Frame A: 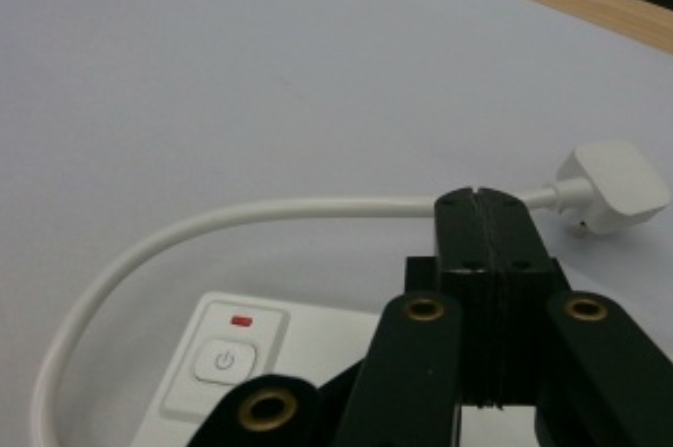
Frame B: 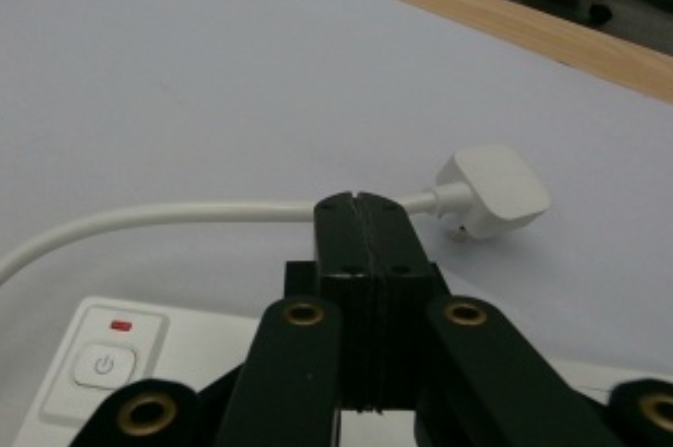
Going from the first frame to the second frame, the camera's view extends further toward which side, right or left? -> right
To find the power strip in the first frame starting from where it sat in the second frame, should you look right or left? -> right
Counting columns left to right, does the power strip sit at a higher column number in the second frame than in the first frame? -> no
